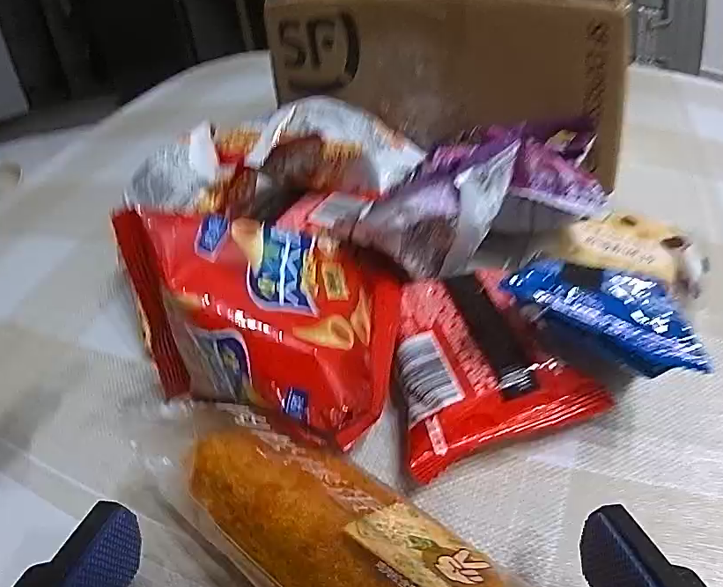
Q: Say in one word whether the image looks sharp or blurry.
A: Blurry
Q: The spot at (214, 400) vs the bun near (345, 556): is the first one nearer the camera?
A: nope
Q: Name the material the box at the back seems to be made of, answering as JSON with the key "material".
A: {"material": "cardboard"}
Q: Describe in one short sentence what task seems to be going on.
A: A gripper seems to be getting ready to pick up packaged snacks from a table.
